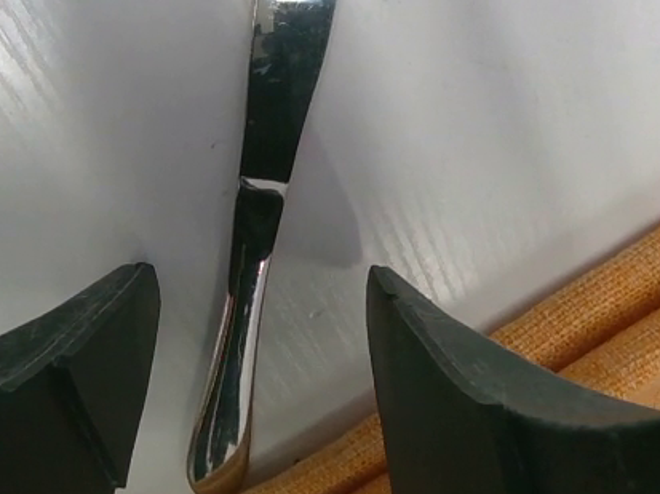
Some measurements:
1. Give an estimate of the distance between the point at (470, 202) and the point at (593, 79). [cm] Leave out the unit.
4.0
2. Give an estimate of the distance between the silver knife seen at (282, 56) and the point at (430, 322). [cm] Leave out the unit.
6.3
3. Give an estimate of the distance between the point at (56, 299) and the point at (577, 143). [cm] Leave out the unit.
13.1
4. Give an estimate of the distance between the point at (224, 339) and the point at (133, 3). [cm] Leave out the unit.
8.3
5. How far is the point at (430, 322) from where the picture was taken? [cm] Leave out the unit.
10.5
